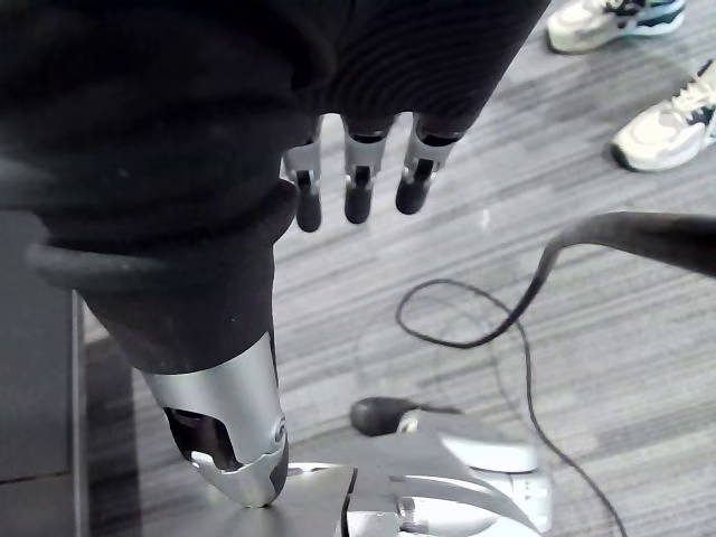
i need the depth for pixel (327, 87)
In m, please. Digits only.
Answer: 0.063
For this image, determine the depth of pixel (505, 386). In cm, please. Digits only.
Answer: 53.4
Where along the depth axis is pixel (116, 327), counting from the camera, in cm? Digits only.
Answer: 6.2
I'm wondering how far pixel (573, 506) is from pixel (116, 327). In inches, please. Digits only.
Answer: 24.4
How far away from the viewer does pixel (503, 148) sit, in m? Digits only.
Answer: 0.640
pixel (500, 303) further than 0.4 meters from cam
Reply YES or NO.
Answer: YES
